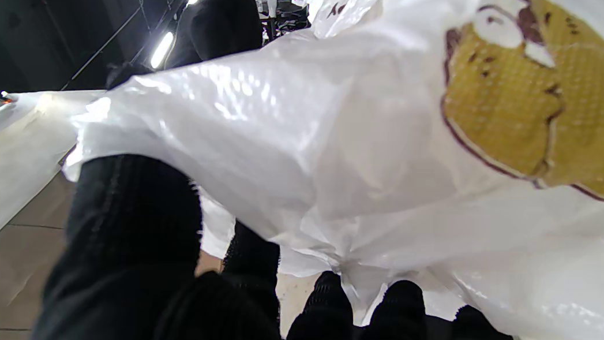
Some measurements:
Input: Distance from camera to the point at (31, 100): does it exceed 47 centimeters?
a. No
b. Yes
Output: b. Yes
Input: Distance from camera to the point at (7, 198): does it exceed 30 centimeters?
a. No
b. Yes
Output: b. Yes
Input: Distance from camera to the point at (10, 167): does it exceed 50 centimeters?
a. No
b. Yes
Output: b. Yes
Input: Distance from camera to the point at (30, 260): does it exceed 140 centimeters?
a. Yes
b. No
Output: b. No
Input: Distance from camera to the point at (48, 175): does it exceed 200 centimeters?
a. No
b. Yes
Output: a. No
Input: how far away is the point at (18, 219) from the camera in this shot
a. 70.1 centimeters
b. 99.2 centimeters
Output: a. 70.1 centimeters
